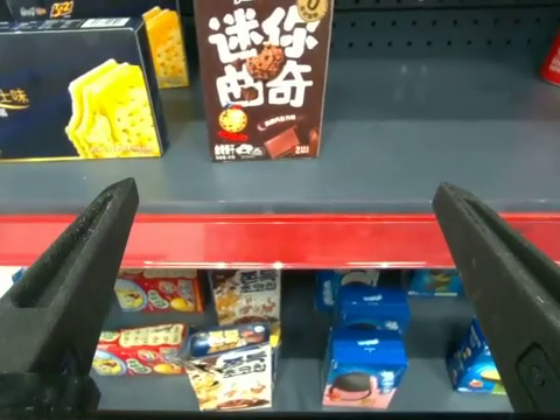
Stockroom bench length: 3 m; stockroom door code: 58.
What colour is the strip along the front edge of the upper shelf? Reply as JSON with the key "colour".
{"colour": "red"}
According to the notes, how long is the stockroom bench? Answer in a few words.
3 m long
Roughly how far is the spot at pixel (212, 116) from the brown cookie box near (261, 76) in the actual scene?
Approximately 47 mm.
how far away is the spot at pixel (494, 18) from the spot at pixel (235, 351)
Approximately 502 mm.
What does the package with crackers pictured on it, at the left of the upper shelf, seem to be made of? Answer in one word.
Cardboard
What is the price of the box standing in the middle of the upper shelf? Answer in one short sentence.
I can't tell its price from the photo.
